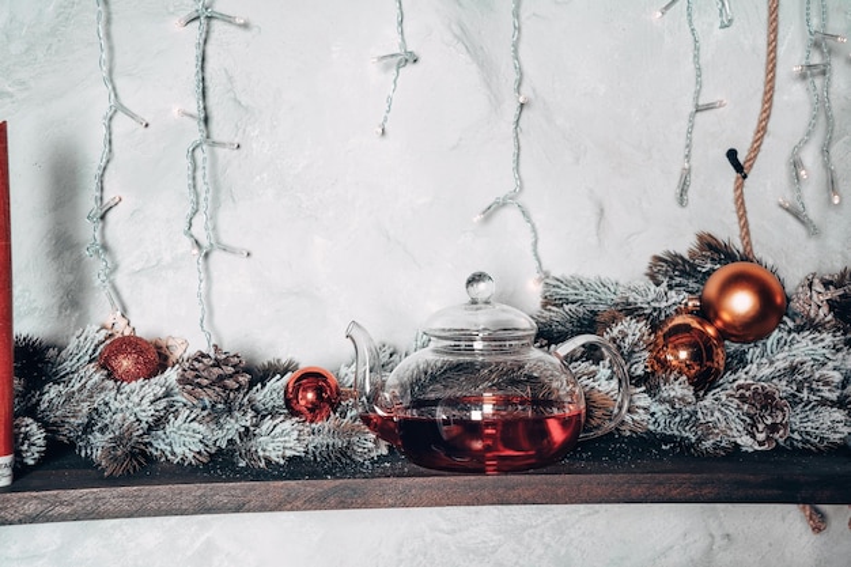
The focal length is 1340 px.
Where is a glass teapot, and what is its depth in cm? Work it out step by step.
Position in the image: (480, 389)
Endpoints: (355, 384), (627, 397)
Apparent span = √((627 - 355)² + (397 - 384)²) = 272 px
True span ≈ 19.1 cm
Distance = focal length · true span / apparent span = 1340 · 19.1 / 272 = 94.1 cm
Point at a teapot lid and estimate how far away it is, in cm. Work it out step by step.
Position in the image: (480, 317)
Endpoints: (431, 316), (533, 321)
Apparent span = √((533 - 431)² + (321 - 316)²) = 102 px
True span ≈ 7.4 cm
Distance = focal length · true span / apparent span = 1340 · 7.4 / 102 = 97.2 cm
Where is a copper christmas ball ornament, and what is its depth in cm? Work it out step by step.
Position in the image: (744, 301)
Endpoints: (703, 290), (783, 313)
Apparent span = √((783 - 703)² + (313 - 290)²) = 83 px
True span ≈ 6.5 cm
Distance = focal length · true span / apparent span = 1340 · 6.5 / 83 = 104.9 cm
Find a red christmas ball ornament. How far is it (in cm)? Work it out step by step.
Position in the image: (688, 351)
Endpoints: (655, 335), (723, 367)
Apparent span = √((723 - 655)² + (367 - 335)²) = 75 px
True span ≈ 5.8 cm
Distance = focal length · true span / apparent span = 1340 · 5.8 / 75 = 103.6 cm
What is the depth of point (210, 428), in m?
0.981
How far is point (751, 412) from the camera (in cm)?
99.9
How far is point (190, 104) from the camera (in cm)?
108.1
